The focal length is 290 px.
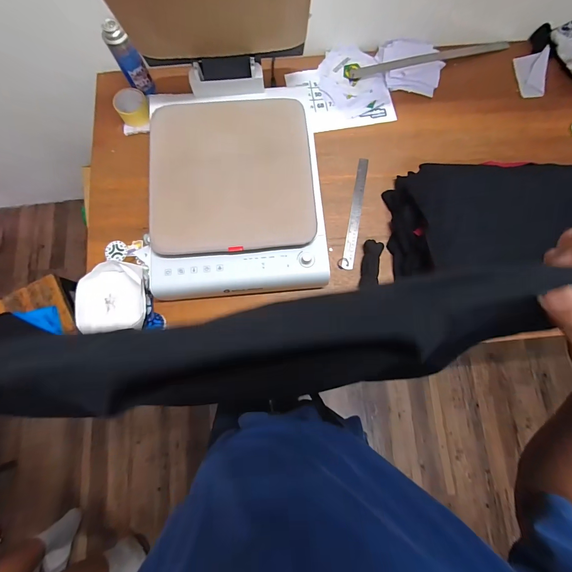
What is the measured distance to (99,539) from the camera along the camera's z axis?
1.371 metres

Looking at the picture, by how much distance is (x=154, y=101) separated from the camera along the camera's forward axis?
0.790m

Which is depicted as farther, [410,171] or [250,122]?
[410,171]

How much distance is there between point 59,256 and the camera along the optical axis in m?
1.636

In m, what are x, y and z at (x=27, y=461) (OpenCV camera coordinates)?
(-1.226, 0.830, 1.395)

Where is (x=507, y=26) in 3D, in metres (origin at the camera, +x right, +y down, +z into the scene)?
(0.705, -0.824, 0.935)

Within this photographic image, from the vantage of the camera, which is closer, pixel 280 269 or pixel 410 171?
pixel 280 269

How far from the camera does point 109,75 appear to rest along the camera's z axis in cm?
92.7

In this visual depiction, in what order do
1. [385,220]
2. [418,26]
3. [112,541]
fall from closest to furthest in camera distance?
1. [385,220]
2. [418,26]
3. [112,541]

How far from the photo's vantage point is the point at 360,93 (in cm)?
85.8

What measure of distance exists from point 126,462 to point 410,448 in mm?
1365

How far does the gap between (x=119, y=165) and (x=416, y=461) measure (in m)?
1.714

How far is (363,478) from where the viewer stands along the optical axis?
365 millimetres

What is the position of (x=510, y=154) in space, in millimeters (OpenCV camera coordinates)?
(637, -374, 836)

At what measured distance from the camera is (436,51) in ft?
2.823

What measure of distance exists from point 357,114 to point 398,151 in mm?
175

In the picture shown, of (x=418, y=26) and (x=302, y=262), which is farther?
(x=418, y=26)

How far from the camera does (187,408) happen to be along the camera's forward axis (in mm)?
1398

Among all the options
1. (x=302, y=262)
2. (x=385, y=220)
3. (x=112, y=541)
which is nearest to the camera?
(x=302, y=262)

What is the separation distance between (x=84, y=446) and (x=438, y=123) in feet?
6.460

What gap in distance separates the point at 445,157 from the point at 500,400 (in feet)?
4.156

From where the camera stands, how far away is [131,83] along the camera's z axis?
32.84 inches

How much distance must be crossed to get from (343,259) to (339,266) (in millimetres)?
23
